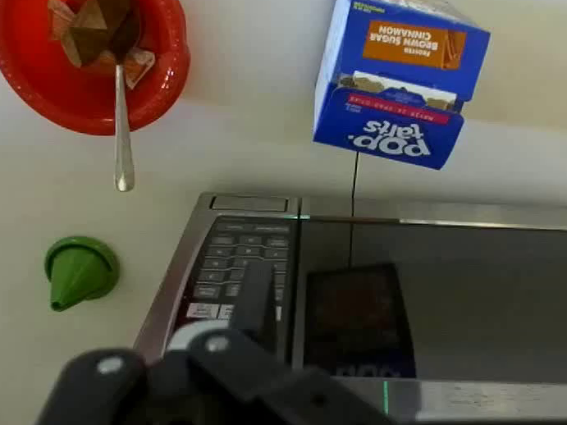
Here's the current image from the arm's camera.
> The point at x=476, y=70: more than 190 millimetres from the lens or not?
Yes
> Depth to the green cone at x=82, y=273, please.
~588 millimetres
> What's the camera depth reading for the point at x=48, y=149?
~564 millimetres
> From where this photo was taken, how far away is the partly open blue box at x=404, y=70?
~368 millimetres
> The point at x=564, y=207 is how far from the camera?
~543 millimetres
